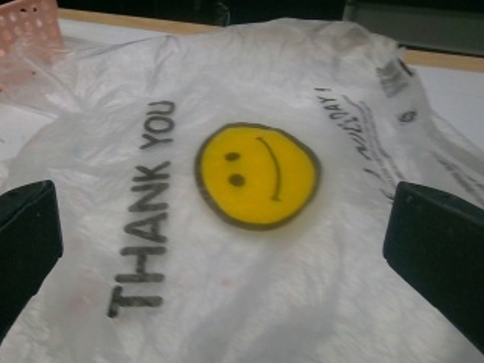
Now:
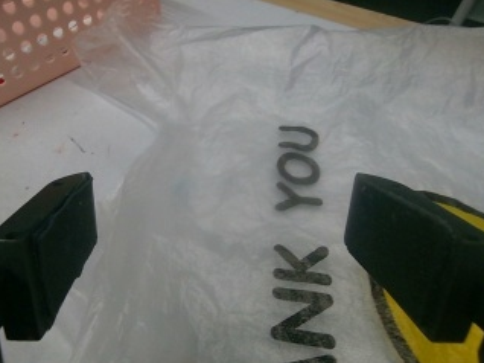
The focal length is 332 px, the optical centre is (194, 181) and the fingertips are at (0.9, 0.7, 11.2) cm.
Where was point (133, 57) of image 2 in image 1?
[40, 74]
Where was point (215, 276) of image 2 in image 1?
[93, 187]
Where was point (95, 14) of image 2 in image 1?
[6, 48]
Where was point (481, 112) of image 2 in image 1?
[279, 73]
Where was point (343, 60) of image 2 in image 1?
[188, 54]
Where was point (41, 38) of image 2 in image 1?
out of view
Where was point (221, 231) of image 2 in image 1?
[99, 164]
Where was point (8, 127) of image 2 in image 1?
out of view
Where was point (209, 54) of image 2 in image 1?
[96, 64]
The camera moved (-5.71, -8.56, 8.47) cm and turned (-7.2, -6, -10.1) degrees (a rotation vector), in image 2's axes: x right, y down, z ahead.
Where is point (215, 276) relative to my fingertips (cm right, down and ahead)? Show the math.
Same point in image 1: (93, 187)
Lens distortion: small
Corrected for the turn = (93, 187) rotated by (7.2, 6, 10.1) degrees = (133, 131)
Disparity in y = 131 − 276 = -145 px
Pixels from centre = 131 − 181 = -50 px
Depth = (focal length × move down − pixels from centre × move ahead) ÷ disparity = (332 × (-8.56) − (-50) × 8.47) ÷ (-145) = (-2841.92 − (-423.5)) ÷ (-145) = -2418.42 ÷ (-145) = 16.7 cm
Right of the camera = (x − centre x) × depth ÷ focal length = (215 − 194) × 16.7 ÷ 332 = 1.1 cm
Down from the camera = (y − centre y) × depth ÷ focal length = (276 − 181) × 16.7 ÷ 332 = 4.8 cm
Offset = (right, down, depth) − fingertips = (1.1, 4.8, 16.7) − (0.9, 0.7, 11.2) = (0.2, 4.1, 5.5) cm
Would the fingertips close on that exact spot? no
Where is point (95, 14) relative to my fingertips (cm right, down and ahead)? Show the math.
Same point in image 1: (6, 48)
Lens distortion: small
Corrected for the turn = (6, 48) rotated by (7.2, 6, 10.1) degrees = (69, -24)
Disparity in y = -24 − 14 = -38 px
Pixels from centre = -24 − 181 = -205 px
Depth = (focal length × move down − pixels from centre × move ahead) ÷ disparity = (332 × (-8.56) − (-205) × 8.47) ÷ (-38) = (-2841.92 − (-1736.35)) ÷ (-38) = -1105.57 ÷ (-38) = 29.1 cm
Right of the camera = (x − centre x) × depth ÷ focal length = (95 − 194) × 29.1 ÷ 332 = -8.7 cm
Down from the camera = (y − centre y) × depth ÷ focal length = (14 − 181) × 29.1 ÷ 332 = -14.6 cm
Offset = (right, down, depth) − fingertips = (-8.7, -14.6, 29.1) − (0.9, 0.7, 11.2) = (-9.6, -15.3, 17.9) cm
Would the fingertips close on that exact spot? no
